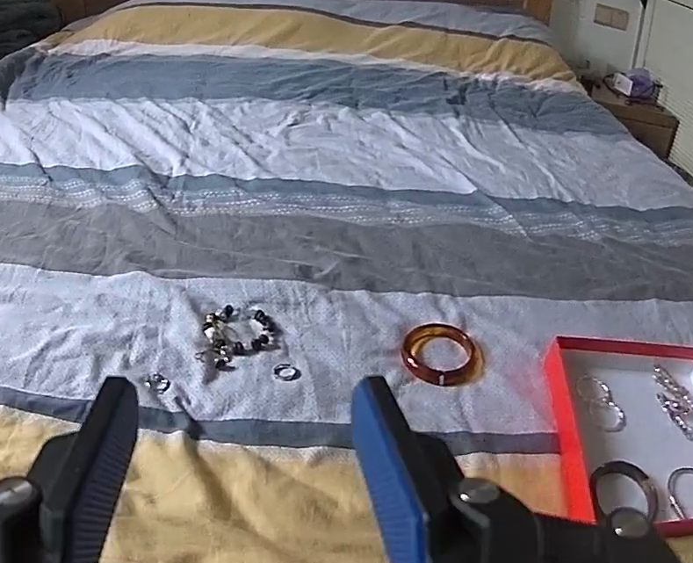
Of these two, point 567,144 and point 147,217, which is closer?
point 147,217

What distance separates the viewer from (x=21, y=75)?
1103 millimetres

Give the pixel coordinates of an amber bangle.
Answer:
(439, 354)

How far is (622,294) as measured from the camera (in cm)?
62.1

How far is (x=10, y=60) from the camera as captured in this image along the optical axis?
111.6cm

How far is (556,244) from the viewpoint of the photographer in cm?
70.7

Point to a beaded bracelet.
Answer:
(239, 336)

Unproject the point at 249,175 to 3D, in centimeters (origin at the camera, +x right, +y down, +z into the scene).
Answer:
(-14.2, -15.7, 77.6)

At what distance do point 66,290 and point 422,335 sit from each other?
377 millimetres

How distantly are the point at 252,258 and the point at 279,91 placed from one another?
1.998ft

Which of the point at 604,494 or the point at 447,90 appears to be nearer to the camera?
the point at 604,494

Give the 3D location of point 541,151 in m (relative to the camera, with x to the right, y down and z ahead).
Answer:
(0.390, -0.244, 0.991)

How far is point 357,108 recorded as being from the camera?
3.479 feet

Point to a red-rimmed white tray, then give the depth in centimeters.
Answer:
(560, 421), 45.2 centimeters

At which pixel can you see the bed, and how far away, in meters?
(253, 147), 0.859 meters

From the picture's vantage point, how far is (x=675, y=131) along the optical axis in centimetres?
173.7

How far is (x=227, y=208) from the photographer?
2.275 ft

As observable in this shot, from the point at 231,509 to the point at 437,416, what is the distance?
19.8 cm

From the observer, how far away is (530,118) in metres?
1.155

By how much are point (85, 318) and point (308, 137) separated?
0.549 metres

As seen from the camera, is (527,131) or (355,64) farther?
(355,64)
